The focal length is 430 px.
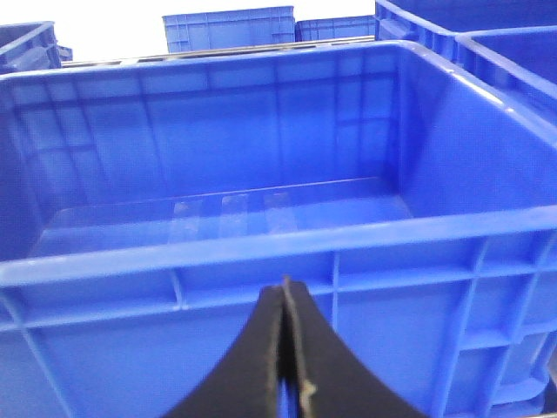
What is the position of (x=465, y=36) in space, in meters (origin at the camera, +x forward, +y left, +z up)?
(0.444, -0.194, 0.167)

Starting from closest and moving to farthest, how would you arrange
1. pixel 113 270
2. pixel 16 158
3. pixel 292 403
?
pixel 292 403 < pixel 113 270 < pixel 16 158

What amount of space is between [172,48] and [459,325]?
1380 millimetres

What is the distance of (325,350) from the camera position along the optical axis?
0.080 meters

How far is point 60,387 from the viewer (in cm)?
20.8

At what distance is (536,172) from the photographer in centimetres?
25.2

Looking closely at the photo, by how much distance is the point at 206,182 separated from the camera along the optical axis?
0.504 m

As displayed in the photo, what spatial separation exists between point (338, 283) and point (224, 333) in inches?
2.34

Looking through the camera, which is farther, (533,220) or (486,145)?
(486,145)

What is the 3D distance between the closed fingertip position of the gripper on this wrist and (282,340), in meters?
0.027

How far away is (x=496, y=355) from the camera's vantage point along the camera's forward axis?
23.2cm

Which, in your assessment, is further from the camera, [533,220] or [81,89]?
[81,89]

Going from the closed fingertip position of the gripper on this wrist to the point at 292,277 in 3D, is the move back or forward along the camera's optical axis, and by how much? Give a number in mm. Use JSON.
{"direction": "forward", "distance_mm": 72}

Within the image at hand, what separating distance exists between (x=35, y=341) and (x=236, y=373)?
6.16 inches

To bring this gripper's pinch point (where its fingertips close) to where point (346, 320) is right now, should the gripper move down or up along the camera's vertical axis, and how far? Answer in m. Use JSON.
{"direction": "down", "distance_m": 0.027}

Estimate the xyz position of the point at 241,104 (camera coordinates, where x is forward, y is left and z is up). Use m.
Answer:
(0.457, 0.037, 0.100)

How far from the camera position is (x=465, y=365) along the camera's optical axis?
237mm

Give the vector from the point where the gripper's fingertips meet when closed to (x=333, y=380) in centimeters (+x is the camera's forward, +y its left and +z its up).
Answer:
(-4.6, -0.7, 0.2)

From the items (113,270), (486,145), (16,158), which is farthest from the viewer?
(16,158)

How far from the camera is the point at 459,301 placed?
0.680 feet

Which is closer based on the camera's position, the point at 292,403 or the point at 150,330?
the point at 292,403

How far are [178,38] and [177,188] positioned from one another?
1.041 m

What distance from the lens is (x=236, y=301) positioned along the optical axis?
18.5 cm

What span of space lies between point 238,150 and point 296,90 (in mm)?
93

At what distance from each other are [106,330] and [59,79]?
1.062 ft

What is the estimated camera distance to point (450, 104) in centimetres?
35.2

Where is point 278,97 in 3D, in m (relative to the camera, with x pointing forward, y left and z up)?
(0.457, -0.003, 0.108)
